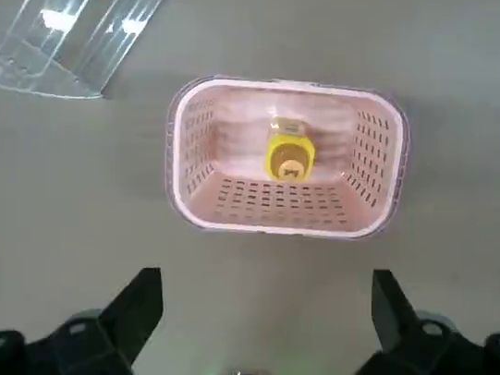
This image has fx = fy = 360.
Q: How close are the fingertips to the pink basket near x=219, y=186, distance-wise? [meters] Tell me briefly.
A: 0.432 m in a straight line.
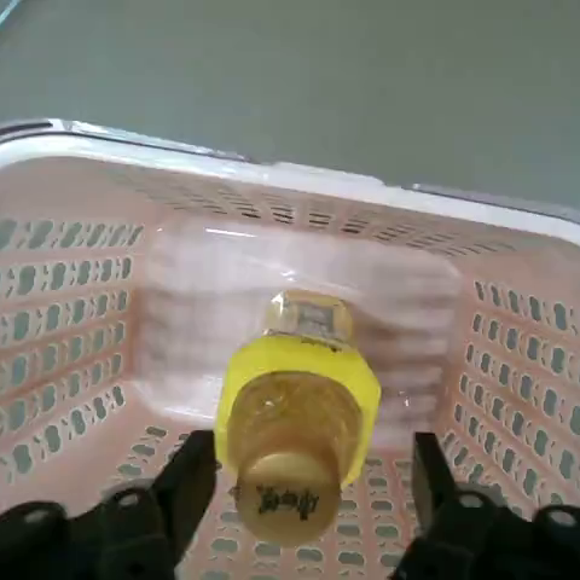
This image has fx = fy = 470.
Q: How close are the fingertips to the basket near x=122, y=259, distance-wise? [meters] Tell me briefly.
A: 0.208 m in a straight line.
